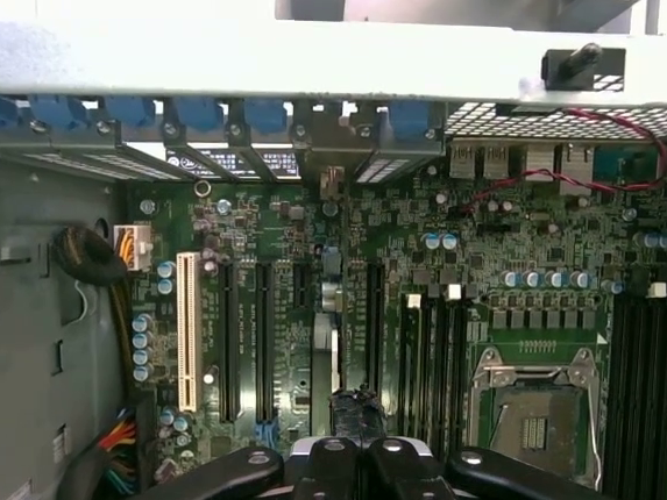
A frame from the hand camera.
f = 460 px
Relative to the camera, the spot at pixel (629, 256) sits at a depth of 262 mm.
Relative to the camera, the spot at pixel (607, 316) sits at a depth of 264 mm.
Relative to the camera, the spot at pixel (178, 75) sits at a depth of 103 mm.
Relative to the camera, the spot at pixel (624, 234) sits at a depth of 262 mm.
Relative to the camera, the spot at pixel (317, 371) sits at a depth of 190 mm.
Relative to the camera, the spot at pixel (51, 434) sits at a depth of 189 mm.
